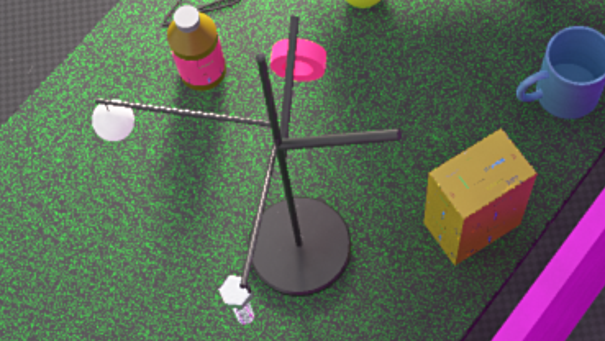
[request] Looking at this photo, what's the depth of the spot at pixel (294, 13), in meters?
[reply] Approximately 1.49 metres.
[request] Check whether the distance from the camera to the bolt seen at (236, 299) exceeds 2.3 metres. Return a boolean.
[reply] false
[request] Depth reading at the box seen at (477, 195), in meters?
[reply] About 1.20 metres from the camera.
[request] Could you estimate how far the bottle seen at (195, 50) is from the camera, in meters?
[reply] Roughly 1.36 metres from the viewpoint.
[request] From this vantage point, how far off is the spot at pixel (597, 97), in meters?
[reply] The camera is 1.37 metres from the spot at pixel (597, 97).
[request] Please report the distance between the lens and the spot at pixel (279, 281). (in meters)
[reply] 1.33 metres.
